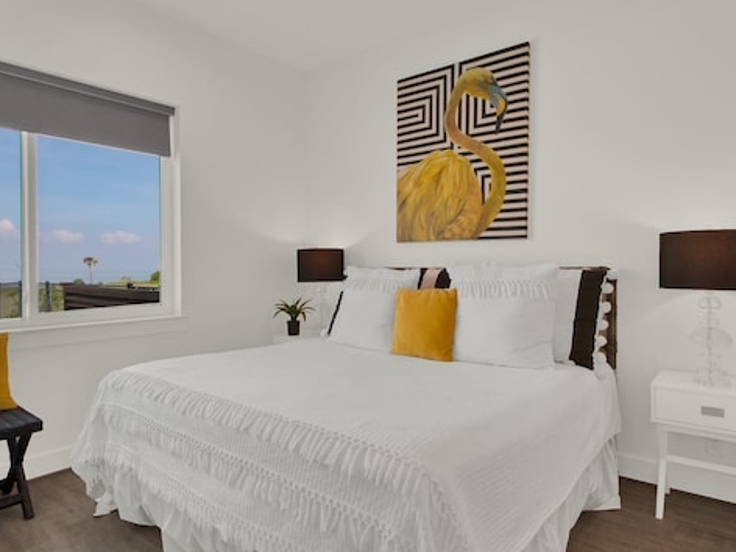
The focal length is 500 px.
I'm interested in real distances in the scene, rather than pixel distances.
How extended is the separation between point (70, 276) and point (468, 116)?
9.04 ft

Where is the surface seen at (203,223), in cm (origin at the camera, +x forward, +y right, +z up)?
(361, -121, 38)

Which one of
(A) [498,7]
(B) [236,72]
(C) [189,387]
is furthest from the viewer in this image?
(B) [236,72]

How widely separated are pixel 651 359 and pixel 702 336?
1.22ft

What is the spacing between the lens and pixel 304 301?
4.30m

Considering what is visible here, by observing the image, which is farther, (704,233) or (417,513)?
(704,233)

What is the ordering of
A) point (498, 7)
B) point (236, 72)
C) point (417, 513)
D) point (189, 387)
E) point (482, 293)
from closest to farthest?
point (417, 513)
point (189, 387)
point (482, 293)
point (498, 7)
point (236, 72)

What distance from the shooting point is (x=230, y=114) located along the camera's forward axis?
3.79 metres

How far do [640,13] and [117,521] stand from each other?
370 cm

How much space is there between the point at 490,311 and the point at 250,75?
2.72 m

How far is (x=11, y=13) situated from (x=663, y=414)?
12.8 feet

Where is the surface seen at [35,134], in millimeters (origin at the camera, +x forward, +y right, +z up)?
(2841, -1940, 822)

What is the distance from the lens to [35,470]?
275cm

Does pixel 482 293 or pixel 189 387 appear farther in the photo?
pixel 482 293

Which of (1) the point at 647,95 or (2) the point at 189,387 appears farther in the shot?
(1) the point at 647,95

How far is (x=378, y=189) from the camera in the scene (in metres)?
3.89

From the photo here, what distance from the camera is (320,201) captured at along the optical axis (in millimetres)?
4281

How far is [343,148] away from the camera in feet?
13.5

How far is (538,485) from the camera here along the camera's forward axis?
5.47 feet

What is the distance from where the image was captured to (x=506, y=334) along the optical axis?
249 cm

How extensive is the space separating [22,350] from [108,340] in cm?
47

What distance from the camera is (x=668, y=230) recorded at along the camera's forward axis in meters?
2.66

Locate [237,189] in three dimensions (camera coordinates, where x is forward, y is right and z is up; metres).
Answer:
(3.85, -1.02, 0.68)
